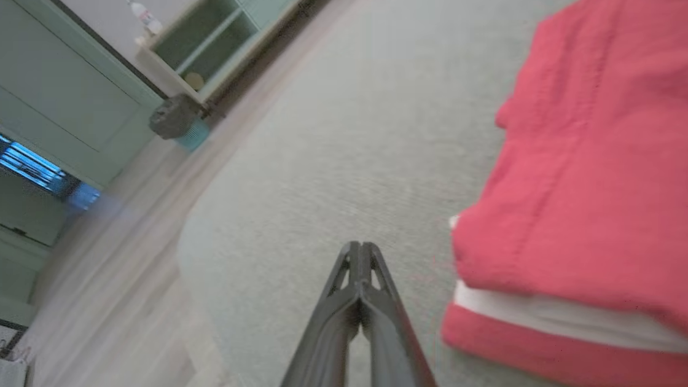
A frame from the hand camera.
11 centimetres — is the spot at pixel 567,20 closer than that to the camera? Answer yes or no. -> No
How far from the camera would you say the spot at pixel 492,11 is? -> Roughly 28.6 centimetres
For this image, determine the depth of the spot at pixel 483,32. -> Roughly 26.6 centimetres
